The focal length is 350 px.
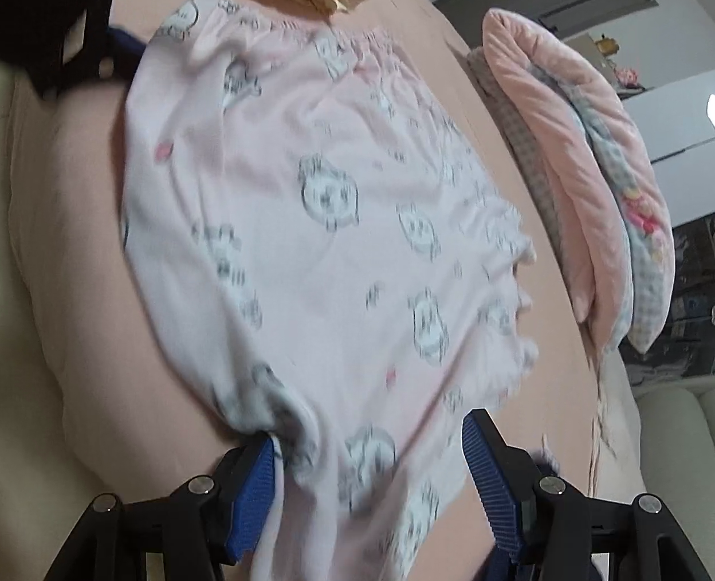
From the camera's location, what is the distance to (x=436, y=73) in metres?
0.53

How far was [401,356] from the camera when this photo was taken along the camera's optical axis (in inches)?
7.13

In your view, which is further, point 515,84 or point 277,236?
point 515,84

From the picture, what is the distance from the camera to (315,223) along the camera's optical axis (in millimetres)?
170

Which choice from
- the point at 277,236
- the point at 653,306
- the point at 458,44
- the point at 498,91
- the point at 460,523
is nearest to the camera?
the point at 277,236

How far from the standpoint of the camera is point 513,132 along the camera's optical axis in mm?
808

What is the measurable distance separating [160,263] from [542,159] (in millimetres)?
890

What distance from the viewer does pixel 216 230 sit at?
4.93 inches

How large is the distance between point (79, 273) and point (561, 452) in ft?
1.64

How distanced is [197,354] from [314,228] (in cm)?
8.5

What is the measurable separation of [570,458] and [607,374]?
587mm

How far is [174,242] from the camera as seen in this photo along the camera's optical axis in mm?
111

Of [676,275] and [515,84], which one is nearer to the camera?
[515,84]

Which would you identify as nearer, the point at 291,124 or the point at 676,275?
the point at 291,124

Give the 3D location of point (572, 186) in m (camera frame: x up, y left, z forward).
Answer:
(0.247, -0.480, 0.673)

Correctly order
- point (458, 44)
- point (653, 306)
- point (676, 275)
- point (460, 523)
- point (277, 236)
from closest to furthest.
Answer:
1. point (277, 236)
2. point (460, 523)
3. point (653, 306)
4. point (458, 44)
5. point (676, 275)

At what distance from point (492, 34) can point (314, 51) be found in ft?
2.62

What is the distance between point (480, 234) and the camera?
0.33 m

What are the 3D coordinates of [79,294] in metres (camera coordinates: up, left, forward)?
(0.001, 0.088, 0.086)

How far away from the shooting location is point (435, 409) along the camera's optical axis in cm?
17.5

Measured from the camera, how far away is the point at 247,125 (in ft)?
0.49

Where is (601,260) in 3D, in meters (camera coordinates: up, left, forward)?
(0.078, -0.537, 0.650)

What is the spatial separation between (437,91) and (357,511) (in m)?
0.55
